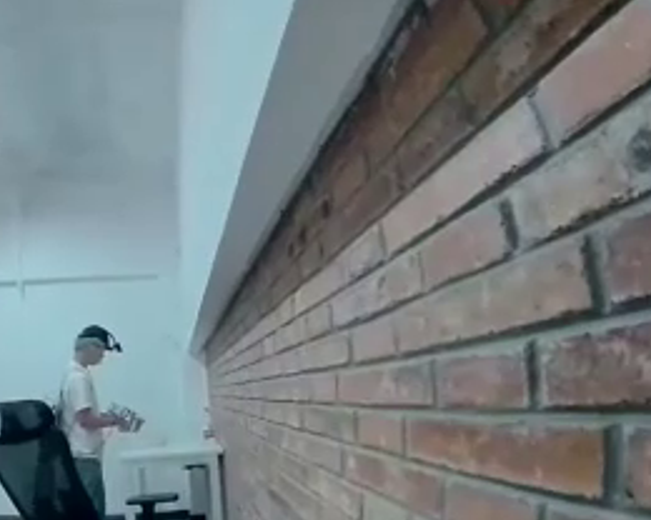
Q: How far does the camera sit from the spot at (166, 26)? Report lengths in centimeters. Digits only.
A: 205.5
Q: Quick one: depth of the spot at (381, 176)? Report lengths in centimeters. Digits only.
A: 49.1
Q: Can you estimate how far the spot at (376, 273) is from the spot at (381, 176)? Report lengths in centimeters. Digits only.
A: 12.0
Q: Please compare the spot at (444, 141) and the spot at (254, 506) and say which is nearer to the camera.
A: spot at (444, 141)
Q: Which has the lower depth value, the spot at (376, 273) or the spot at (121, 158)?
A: spot at (376, 273)
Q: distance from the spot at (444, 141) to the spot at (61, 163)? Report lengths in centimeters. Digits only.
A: 360.6
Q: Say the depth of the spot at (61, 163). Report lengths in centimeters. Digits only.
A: 292.0
